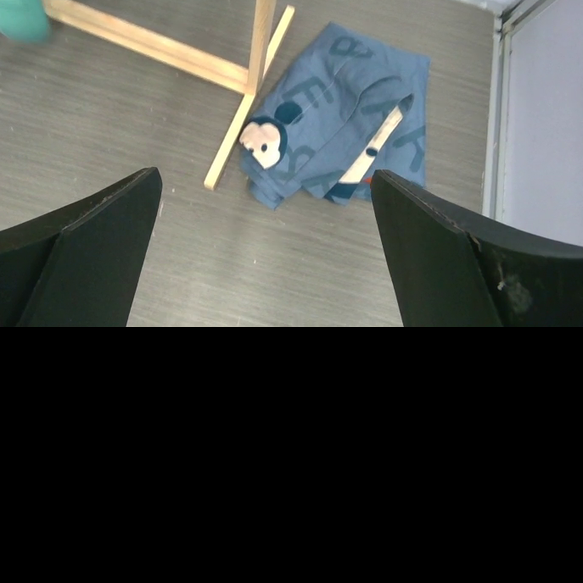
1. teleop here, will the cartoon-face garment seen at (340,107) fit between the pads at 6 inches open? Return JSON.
{"value": false}
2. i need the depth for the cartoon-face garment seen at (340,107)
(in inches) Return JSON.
{"value_in": 17.7}
